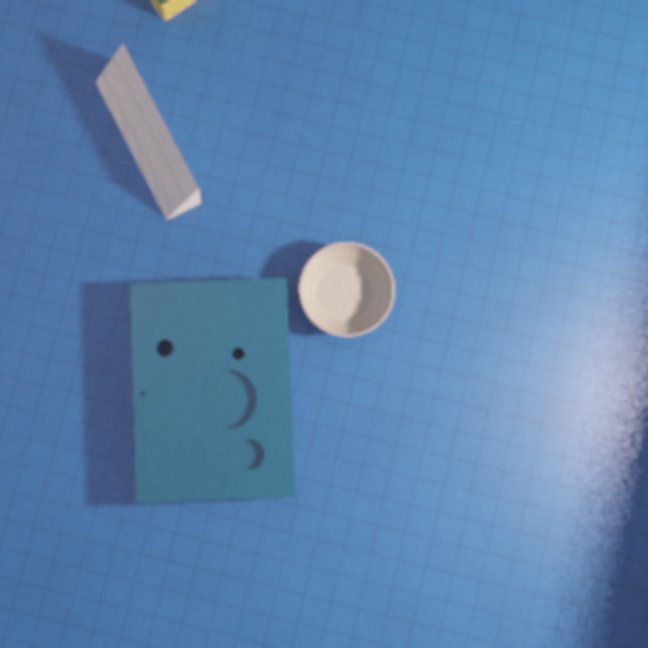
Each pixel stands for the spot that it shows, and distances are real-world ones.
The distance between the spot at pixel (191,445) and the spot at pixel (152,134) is 279 mm.
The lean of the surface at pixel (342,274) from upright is 88°.
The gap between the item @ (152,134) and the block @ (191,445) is 63 mm.
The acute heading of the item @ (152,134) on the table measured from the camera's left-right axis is 62°.
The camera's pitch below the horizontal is 82°.
